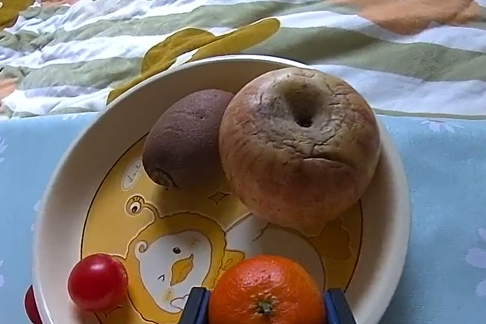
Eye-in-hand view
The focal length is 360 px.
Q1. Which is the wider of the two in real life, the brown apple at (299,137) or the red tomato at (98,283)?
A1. The brown apple

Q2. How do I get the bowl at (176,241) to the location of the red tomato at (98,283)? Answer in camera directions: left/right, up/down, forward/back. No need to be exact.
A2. 3 centimeters left, 2 centimeters down, 3 centimeters back

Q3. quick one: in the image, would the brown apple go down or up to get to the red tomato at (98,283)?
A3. Down

